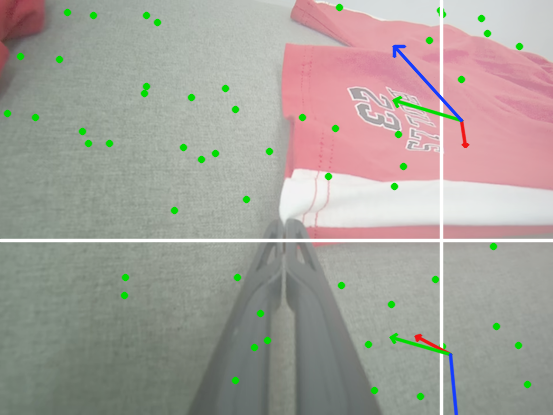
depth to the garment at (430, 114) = 18.3 cm
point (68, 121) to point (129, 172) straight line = 4.0 cm
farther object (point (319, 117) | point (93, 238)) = point (319, 117)
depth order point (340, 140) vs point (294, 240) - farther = point (340, 140)
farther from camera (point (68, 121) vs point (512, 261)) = point (512, 261)
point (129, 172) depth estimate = 11.7 cm
